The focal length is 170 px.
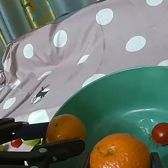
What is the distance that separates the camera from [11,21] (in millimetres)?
1093

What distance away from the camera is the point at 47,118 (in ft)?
1.177

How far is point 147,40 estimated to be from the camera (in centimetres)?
48.8

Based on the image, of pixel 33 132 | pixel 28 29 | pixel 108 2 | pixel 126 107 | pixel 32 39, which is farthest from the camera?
pixel 28 29

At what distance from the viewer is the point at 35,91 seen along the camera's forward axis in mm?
588

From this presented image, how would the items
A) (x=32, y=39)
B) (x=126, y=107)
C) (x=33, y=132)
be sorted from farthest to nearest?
(x=32, y=39) > (x=126, y=107) > (x=33, y=132)

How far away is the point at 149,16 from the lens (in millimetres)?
498

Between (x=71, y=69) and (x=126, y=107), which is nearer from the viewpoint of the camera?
(x=126, y=107)

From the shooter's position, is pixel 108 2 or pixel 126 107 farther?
pixel 108 2

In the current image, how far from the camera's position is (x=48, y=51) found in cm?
70.8

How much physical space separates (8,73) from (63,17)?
0.385m

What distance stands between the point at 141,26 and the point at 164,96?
370mm

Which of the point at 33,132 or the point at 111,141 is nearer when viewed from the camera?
the point at 111,141

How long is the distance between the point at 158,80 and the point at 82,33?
1.544 ft

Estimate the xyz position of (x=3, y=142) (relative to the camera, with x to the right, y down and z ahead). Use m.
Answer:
(-0.096, 0.061, 0.166)

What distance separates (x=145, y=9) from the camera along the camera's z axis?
0.512 metres

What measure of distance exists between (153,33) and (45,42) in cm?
44.6

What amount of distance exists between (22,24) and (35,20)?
150 mm

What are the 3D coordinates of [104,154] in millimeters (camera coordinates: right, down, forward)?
(12, 43, 94)

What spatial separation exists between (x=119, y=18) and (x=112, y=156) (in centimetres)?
56.5

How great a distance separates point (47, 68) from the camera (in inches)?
28.90

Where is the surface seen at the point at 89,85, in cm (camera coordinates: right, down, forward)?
(0.9, 0.3, 26.0)

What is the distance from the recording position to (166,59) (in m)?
0.383
